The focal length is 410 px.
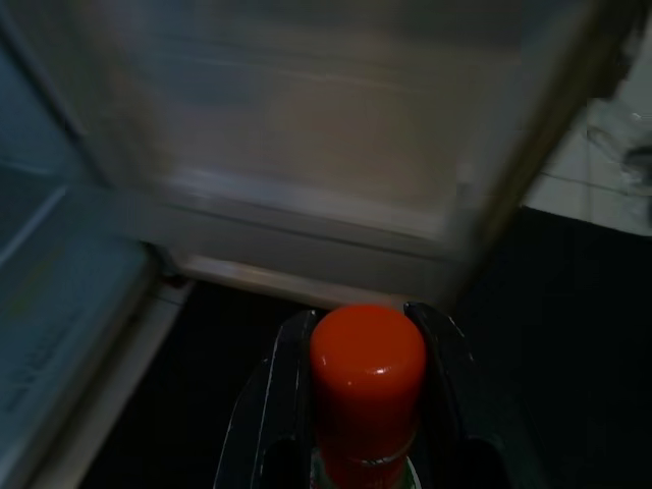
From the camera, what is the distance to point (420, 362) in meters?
0.079

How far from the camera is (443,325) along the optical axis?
0.085 meters

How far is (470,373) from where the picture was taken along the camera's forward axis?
72mm

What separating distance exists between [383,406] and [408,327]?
0.054 ft

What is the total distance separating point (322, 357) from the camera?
0.079 meters

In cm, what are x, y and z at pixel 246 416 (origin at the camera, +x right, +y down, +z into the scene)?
(-1.3, 2.9, 6.8)

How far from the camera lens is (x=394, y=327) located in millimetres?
84

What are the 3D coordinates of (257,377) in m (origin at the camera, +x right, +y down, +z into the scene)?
(-0.012, 0.025, 0.075)

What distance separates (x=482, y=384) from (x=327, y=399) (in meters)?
0.029

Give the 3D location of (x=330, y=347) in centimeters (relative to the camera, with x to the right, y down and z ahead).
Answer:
(0.1, 2.1, 8.0)

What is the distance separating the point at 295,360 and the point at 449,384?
0.028 metres

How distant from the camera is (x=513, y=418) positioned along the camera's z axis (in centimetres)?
6.5

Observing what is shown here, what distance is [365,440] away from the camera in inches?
3.31

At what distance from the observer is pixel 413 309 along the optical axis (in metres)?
0.093

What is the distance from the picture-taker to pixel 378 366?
0.076 m
